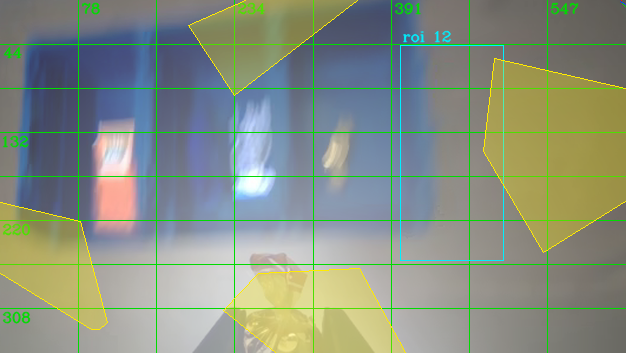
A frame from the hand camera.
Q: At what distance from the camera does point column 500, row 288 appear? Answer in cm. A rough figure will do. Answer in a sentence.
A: From where the picture was taken, point column 500, row 288 is about 28 cm away.
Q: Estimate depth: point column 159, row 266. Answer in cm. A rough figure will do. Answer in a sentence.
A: Measured from the camera, point column 159, row 266 is 31 cm away.
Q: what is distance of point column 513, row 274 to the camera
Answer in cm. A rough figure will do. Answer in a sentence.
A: Point column 513, row 274 is at a depth of 28 cm.
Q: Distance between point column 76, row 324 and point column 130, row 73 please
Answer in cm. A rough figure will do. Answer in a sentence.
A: Measured in 3D, the distance from point column 76, row 324 to point column 130, row 73 is 22 cm.
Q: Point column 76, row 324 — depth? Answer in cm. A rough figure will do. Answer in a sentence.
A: Relative to the camera, point column 76, row 324 sits at a depth of 31 cm.
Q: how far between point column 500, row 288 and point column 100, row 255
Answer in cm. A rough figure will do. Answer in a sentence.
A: Point column 500, row 288 and point column 100, row 255 sit about 32 cm from each other.
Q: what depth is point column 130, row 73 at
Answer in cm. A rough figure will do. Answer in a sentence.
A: Seen from the camera, point column 130, row 73 lies at a depth of 30 cm.
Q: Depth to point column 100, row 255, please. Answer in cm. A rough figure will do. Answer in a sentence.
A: The depth of point column 100, row 255 is 32 cm.
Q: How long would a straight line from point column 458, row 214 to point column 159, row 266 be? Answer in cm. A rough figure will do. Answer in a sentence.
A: Going straight from point column 458, row 214 to point column 159, row 266 covers 24 cm.
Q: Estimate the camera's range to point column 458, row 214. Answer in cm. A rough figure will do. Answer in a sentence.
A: The estimated depth of point column 458, row 214 from the camera is 29 cm.
